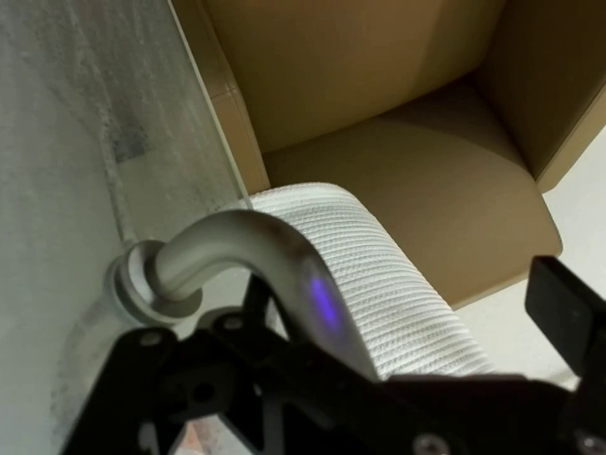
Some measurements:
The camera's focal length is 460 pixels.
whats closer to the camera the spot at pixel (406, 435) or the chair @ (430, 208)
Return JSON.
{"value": "spot at pixel (406, 435)"}
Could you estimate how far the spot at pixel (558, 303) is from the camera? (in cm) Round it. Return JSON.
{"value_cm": 14}
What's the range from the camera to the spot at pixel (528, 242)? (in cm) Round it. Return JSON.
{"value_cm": 96}
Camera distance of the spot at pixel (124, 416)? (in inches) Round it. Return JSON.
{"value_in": 3}
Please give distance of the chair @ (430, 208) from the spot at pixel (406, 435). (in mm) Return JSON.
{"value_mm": 930}
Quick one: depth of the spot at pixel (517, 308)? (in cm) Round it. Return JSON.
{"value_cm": 105}
